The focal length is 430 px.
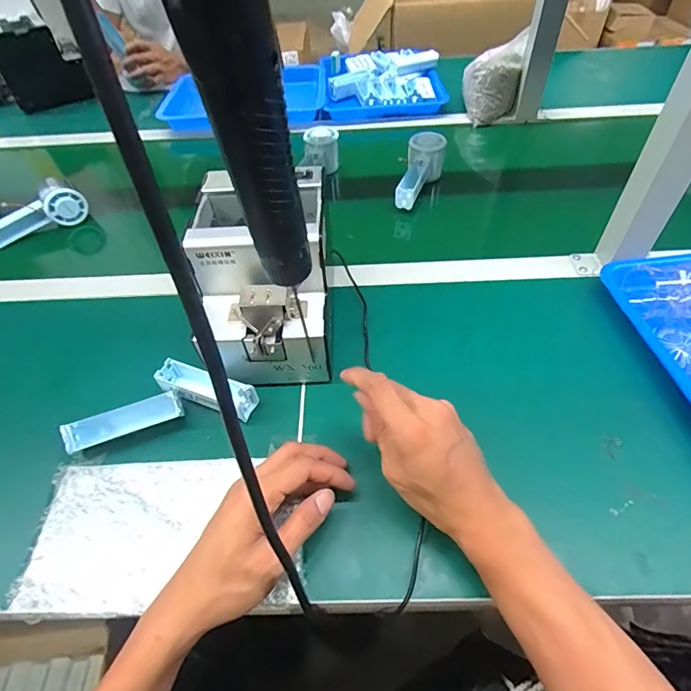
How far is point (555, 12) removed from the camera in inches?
26.70

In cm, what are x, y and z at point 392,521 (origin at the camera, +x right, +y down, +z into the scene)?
(3.9, 14.5, 35.4)

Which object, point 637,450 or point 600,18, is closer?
point 637,450

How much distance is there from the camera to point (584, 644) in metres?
0.270

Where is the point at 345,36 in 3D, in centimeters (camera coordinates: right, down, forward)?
(-0.1, -88.6, 123.7)

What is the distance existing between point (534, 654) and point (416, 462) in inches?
5.50

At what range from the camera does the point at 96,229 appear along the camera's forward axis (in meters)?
0.701

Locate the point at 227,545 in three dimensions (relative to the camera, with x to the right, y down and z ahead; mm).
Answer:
(-81, 138, 297)

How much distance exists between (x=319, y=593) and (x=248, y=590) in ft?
0.228

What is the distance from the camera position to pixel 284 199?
8.99 inches

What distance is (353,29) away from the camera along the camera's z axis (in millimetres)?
1237

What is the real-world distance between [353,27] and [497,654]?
4.894ft

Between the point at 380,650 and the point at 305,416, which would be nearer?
the point at 305,416

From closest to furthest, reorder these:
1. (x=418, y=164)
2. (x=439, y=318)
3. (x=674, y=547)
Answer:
(x=674, y=547) → (x=439, y=318) → (x=418, y=164)

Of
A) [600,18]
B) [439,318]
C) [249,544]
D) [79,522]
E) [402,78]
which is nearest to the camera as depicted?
[249,544]

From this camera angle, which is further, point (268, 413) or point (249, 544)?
point (268, 413)

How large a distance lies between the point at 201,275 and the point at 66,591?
27.8cm

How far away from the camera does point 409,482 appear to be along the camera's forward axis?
0.311m

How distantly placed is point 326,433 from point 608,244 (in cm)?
40.7

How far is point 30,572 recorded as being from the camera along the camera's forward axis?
34.9 cm

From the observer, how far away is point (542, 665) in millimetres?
275

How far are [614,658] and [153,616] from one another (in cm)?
29.7

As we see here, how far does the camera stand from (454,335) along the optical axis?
0.487 metres
